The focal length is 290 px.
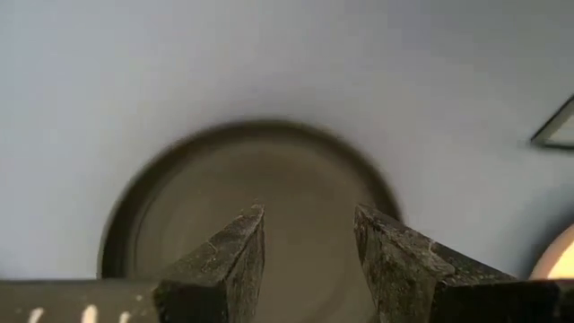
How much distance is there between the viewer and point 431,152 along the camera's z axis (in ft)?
0.70

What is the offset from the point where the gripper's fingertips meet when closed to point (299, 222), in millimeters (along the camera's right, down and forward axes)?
(-3, 22, 93)

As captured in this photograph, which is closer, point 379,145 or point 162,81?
point 162,81

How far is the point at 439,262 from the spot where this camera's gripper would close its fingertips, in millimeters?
52

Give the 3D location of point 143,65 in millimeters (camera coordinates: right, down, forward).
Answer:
(-86, -58, 170)

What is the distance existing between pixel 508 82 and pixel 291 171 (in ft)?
0.57

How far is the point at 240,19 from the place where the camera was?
176 millimetres

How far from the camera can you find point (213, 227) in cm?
19.2

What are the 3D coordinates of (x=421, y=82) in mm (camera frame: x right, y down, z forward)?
(93, -57, 203)

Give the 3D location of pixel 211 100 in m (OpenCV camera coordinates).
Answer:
(-0.049, -0.040, 0.182)

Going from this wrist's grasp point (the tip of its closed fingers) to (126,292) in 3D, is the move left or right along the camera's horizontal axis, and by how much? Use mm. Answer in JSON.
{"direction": "left", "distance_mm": 29}

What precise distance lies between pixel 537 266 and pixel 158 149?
30.6cm

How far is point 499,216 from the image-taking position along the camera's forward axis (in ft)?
0.77

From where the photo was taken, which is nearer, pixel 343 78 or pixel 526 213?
pixel 343 78

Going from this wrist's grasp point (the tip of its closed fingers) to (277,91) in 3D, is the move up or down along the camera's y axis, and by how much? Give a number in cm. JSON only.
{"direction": "up", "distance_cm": 6.5}

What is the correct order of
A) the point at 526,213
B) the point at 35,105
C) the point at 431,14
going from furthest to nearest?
the point at 526,213 > the point at 431,14 > the point at 35,105

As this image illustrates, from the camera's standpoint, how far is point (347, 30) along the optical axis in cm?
18.7

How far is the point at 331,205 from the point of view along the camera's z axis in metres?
0.20

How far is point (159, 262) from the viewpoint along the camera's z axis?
0.19 m

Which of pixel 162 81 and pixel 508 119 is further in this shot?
pixel 508 119

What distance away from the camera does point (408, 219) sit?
0.22m

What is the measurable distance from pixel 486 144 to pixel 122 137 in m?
0.26

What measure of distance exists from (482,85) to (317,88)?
0.12 meters

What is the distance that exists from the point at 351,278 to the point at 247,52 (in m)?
0.17

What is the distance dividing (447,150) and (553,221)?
0.410 ft

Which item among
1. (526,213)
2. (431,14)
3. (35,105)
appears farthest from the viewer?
(526,213)

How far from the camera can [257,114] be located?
0.19 m
